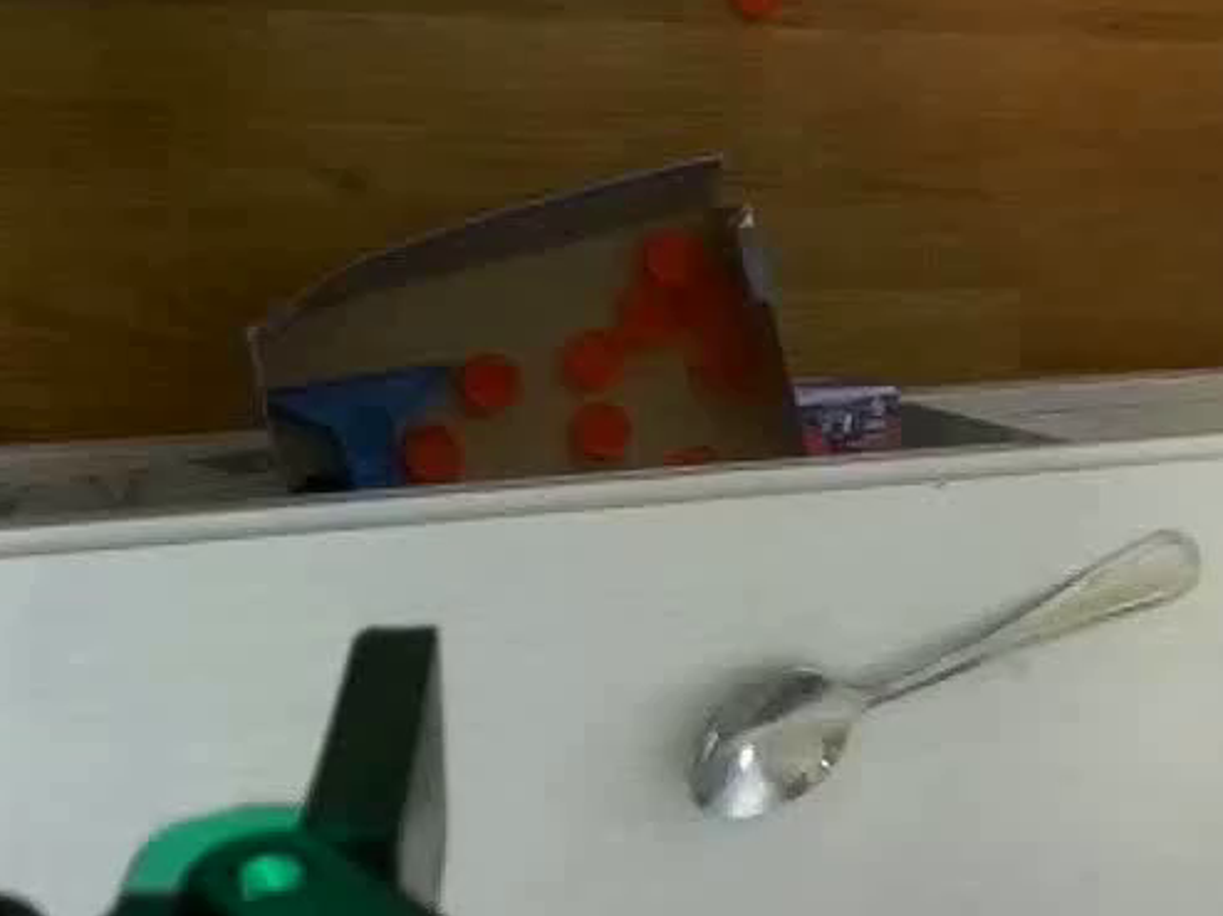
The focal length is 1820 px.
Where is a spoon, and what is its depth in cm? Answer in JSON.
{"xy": [776, 729], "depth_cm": 55.4}
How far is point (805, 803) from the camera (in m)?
0.589
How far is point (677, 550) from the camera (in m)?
0.565
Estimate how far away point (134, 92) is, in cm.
109.5
